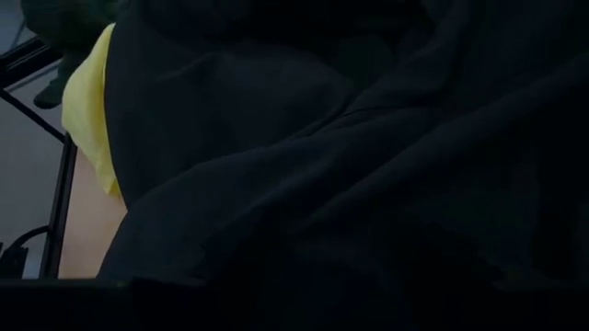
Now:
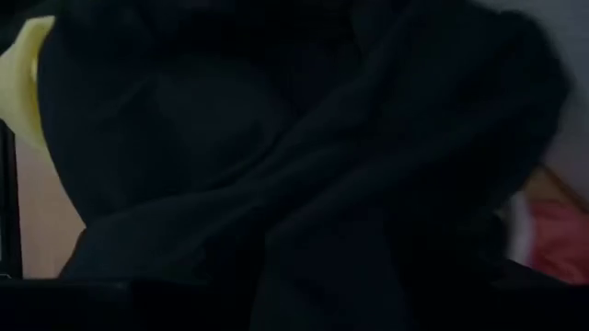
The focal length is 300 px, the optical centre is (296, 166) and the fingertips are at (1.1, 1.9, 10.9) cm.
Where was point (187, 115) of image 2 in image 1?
[247, 84]
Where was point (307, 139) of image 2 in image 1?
[382, 99]
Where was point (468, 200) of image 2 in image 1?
out of view
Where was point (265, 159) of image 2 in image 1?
[335, 118]
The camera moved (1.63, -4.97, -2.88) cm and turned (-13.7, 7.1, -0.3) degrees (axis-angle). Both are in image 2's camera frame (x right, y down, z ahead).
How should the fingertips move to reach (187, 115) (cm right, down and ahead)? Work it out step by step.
Same point in image 1: (247, 84)
Lens distortion: small
With the camera's turn undone = (247, 84) rotated by (13.7, -7.1, 0.3) degrees = (201, -5)
Parallax in y = -5 - 115 = -120 px
Pixels from centre = -5 - 166 = -171 px
Depth = (focal length · move down - pixels from centre · move ahead) / parallax = (300 · (-4.97) - (-171) · (-2.88)) / (-120) = (-1491 - 492.48) / (-120) = -1983.48 / (-120) = 16.5 cm
Right of the camera = (x - centre x) · depth / focal length = (187 - 296) · 16.5 / 300 = -6.0 cm
Down from the camera = (y - centre y) · depth / focal length = (115 - 166) · 16.5 / 300 = -2.8 cm
From the fingertips = (right, down, depth) - fingertips = (-6.0, -2.8, 16.5) - (1.1, 1.9, 10.9) = (-7.1, -4.7, 5.6) cm
Between the fingers? no
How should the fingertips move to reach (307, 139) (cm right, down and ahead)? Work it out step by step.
Same point in image 1: (382, 99)
Lens distortion: small
With the camera's turn undone = (382, 99) rotated by (13.7, -7.1, 0.3) degrees = (349, 21)
Parallax in y = 21 - 139 = -118 px
Pixels from centre = 21 - 166 = -145 px
Depth = (focal length · move down - pixels from centre · move ahead) / parallax = (300 · (-4.97) - (-145) · (-2.88)) / (-118) = (-1491 - 417.6) / (-118) = -1908.6 / (-118) = 16.2 cm
Right of the camera = (x - centre x) · depth / focal length = (307 - 296) · 16.2 / 300 = 0.6 cm
Down from the camera = (y - centre y) · depth / focal length = (139 - 166) · 16.2 / 300 = -1.5 cm
From the fingertips = (right, down, depth) - fingertips = (0.6, -1.5, 16.2) - (1.1, 1.9, 10.9) = (-0.5, -3.4, 5.3) cm
Between the fingers? no
